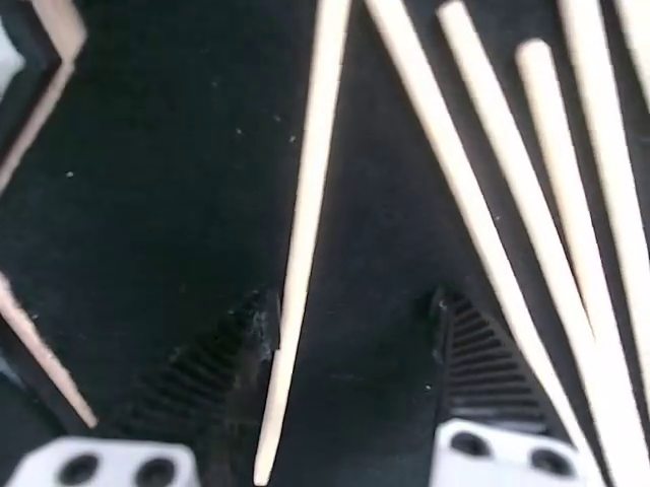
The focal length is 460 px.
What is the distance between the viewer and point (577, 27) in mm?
97

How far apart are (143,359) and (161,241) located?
0.042 meters

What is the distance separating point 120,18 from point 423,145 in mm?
74

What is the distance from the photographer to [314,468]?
161mm

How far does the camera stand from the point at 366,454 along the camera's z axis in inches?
6.20

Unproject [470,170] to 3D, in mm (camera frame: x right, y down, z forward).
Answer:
(33, -18, 111)

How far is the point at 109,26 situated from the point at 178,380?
79 mm

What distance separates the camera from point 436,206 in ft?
0.385

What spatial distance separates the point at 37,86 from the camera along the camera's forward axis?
107mm

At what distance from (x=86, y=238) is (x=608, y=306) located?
0.469ft

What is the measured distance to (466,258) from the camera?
0.405 ft

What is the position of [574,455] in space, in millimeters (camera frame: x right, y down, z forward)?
(39, 35, 75)

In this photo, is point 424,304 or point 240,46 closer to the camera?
point 240,46

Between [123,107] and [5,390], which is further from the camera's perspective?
[5,390]

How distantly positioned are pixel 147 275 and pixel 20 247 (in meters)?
0.034

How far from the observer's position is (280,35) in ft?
0.333

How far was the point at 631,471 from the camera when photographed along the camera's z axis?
0.153 metres

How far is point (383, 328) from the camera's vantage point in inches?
5.28

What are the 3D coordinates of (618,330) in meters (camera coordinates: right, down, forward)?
(0.079, 0.024, 0.129)

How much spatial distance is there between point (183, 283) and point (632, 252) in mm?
120
